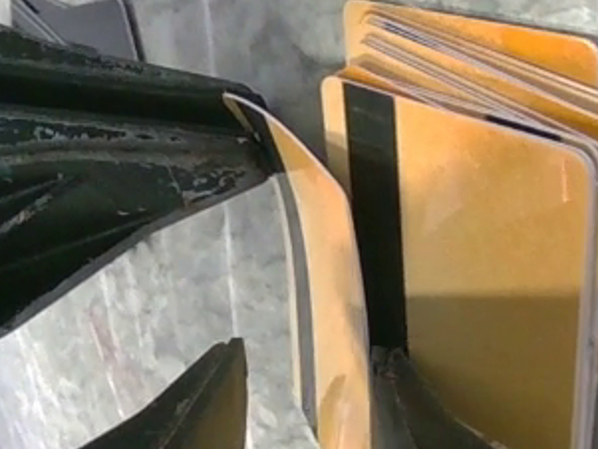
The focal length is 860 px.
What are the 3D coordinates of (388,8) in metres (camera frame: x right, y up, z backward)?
(0.014, 0.034, -0.139)

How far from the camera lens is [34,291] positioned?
187 mm

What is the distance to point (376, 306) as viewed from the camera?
14.5cm

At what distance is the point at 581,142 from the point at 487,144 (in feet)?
0.044

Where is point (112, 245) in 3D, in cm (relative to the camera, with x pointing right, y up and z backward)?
(-4.0, -0.5, -18.5)

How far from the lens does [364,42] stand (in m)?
0.139

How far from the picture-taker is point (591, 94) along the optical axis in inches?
4.28

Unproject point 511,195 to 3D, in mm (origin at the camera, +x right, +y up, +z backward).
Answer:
(28, 4, -112)

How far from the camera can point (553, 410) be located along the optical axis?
4.65 inches

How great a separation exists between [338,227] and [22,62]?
6.6 cm

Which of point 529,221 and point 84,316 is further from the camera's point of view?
point 84,316

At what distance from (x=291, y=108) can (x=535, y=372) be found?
0.080 m

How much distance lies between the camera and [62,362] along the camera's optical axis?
44.5 centimetres

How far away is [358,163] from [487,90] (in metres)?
0.027

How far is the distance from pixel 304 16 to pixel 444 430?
89mm

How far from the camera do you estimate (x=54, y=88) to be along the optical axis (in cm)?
16.3

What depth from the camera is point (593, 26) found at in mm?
109

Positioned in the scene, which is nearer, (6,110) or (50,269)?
(6,110)

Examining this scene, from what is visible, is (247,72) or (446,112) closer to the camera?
(446,112)

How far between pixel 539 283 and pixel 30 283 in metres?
0.116

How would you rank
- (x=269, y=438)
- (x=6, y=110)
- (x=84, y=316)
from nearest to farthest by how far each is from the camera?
(x=6, y=110) → (x=269, y=438) → (x=84, y=316)

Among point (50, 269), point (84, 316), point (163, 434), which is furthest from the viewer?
point (84, 316)

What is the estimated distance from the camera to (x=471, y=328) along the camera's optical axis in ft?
0.415
